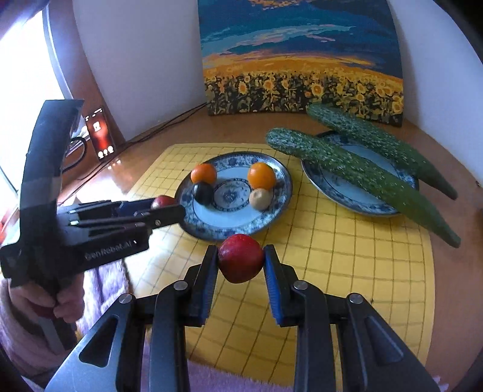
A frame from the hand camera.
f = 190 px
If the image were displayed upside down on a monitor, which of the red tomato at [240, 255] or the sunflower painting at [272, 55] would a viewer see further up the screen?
the red tomato
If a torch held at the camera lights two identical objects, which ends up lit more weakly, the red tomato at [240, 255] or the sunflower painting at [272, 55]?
the sunflower painting
